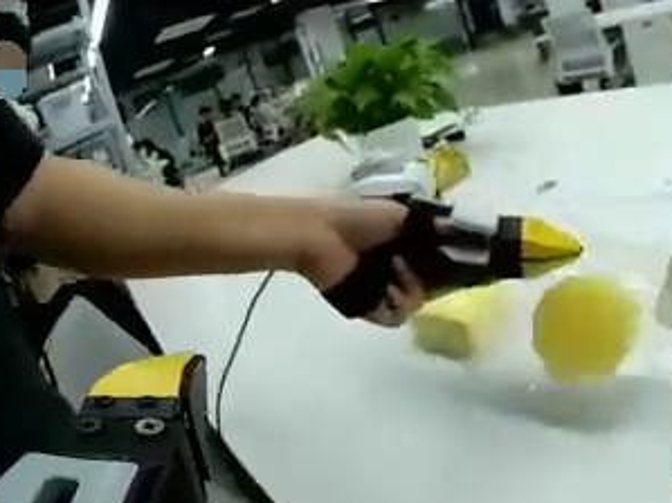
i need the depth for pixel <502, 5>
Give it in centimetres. 476 centimetres
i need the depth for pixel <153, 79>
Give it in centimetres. 536 centimetres
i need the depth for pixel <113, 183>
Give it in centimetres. 34 centimetres
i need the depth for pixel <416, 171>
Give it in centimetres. 40 centimetres
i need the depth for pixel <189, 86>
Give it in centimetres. 544 centimetres
